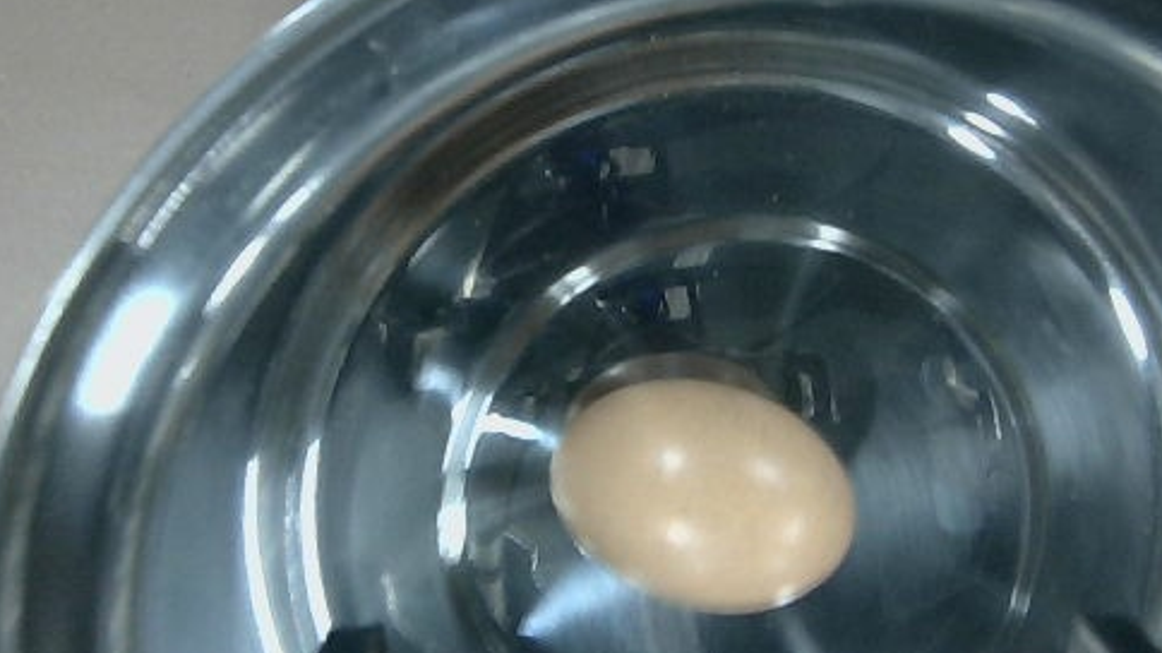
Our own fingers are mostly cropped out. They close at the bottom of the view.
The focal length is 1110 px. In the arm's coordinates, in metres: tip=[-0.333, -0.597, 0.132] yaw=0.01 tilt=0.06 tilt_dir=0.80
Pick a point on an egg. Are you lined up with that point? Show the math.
Egg: at (695, 486)
Going straight down, the gripper lands at: (690, 536)
Offset right in the image ≈ 0.002 m
Offset up in the image ≈ 0.010 m
Image right, in the arm's axes = (cos(yaw), sin(yaw)) = (cos(0.01), sin(0.01)) = (1.000, 0.010)
Image up, in the arm's axes = (-sin(yaw), cos(yaw)) = (-0.010, 1.000)
Move = offset right × image right + offset up × image up = 0.002 × (1.000, 0.010) + 0.010 × (-0.010, 1.000) = (0.002, 0.010) m
Goal = tip + move = (-0.333, -0.597) + (0.002, 0.010) = (-0.331, -0.587) m
Distance to move = √(0.002² + 0.010²) = 0.010 m
Lined up (within 0.02 m)? 0.010 < 0.02, so yes
